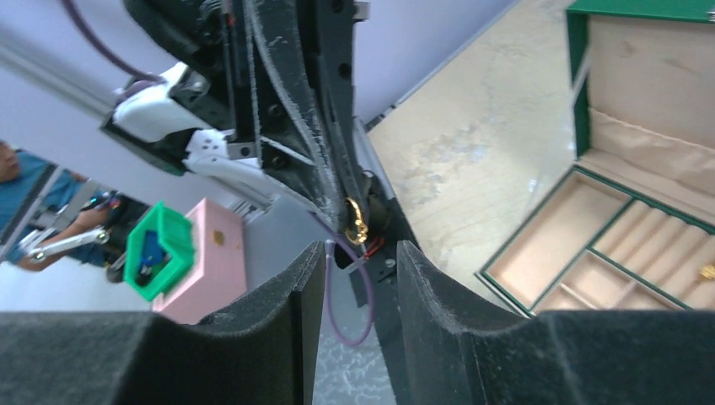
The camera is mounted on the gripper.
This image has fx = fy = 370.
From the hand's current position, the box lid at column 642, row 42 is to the right.
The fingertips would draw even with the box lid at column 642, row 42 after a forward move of 7 in.
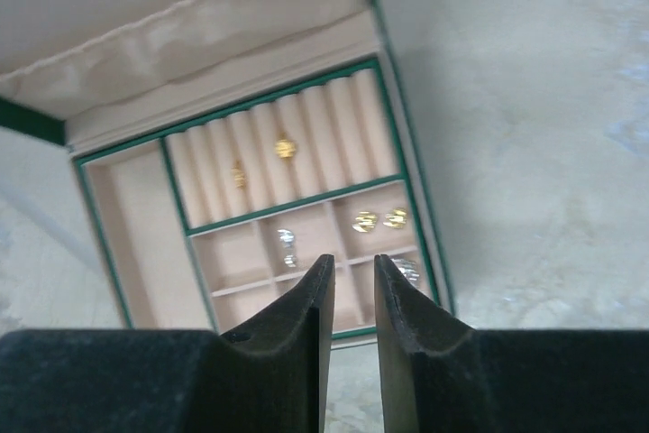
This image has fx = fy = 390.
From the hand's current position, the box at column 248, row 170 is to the left.
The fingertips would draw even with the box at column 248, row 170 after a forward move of 4 in.
